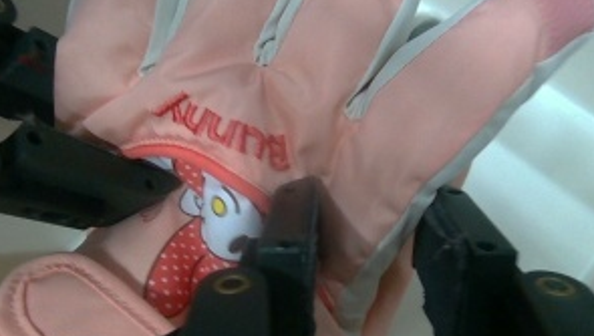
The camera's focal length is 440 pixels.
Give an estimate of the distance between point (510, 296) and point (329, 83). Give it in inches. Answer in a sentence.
Measured in 3D, the distance from point (510, 296) to point (329, 83) is 2.7 in.
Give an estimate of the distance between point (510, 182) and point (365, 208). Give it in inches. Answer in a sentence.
Measured in 3D, the distance from point (510, 182) to point (365, 208) is 6.0 in.
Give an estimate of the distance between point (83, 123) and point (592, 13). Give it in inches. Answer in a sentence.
Measured in 3D, the distance from point (83, 123) to point (592, 13) is 4.3 in.
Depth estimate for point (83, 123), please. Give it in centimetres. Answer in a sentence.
Looking through the camera, point (83, 123) is about 10.2 cm away.
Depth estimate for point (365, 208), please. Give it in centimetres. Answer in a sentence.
Point (365, 208) appears at a camera distance of 10.1 cm.
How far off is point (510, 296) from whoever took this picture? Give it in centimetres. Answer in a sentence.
Point (510, 296) sits 6.8 cm from the camera.
